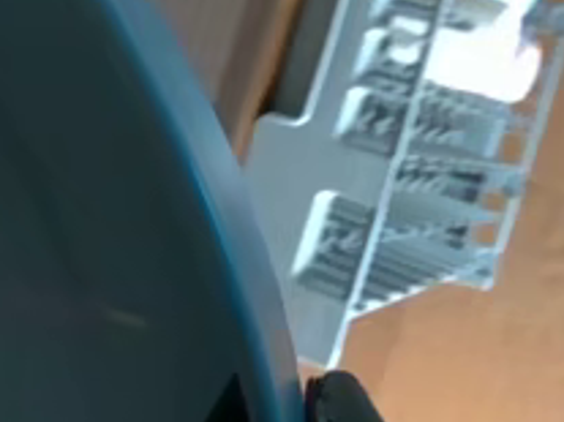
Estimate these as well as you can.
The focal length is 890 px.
### Distance from camera to point [347, 420]: does it exceed 0.1 m?
no

### Between point [77, 385] and point [186, 9], what's closest to the camera?
point [77, 385]

### Give an estimate of the distance between point [549, 25] and point [1, 393]. Round it.
~0.92 m

### Tell me: point [549, 25] or point [20, 401], which is nearer the camera?
point [20, 401]

### Estimate the camera's range to point [1, 393]. Round it.
~0.14 m

